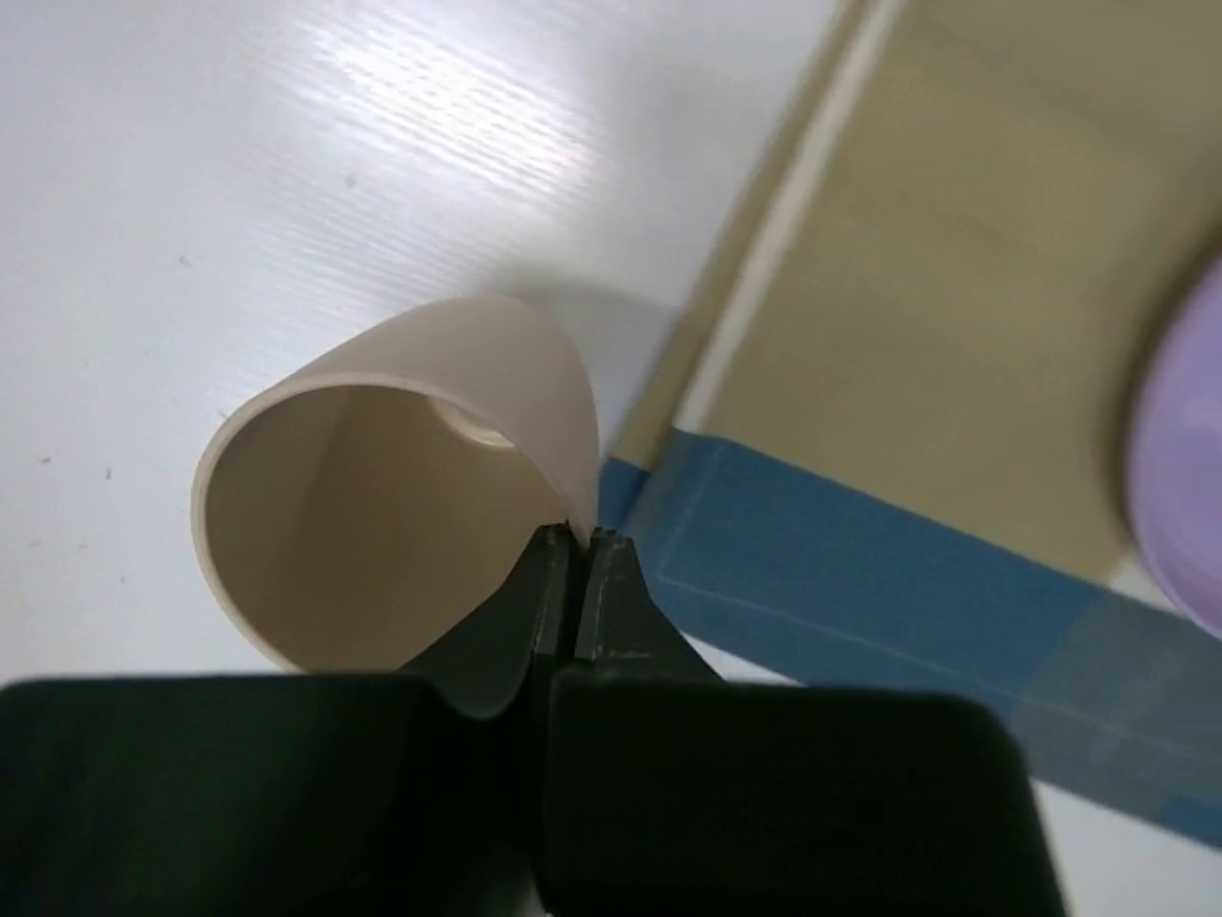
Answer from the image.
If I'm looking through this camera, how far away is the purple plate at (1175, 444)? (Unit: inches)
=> Around 10.5 in.
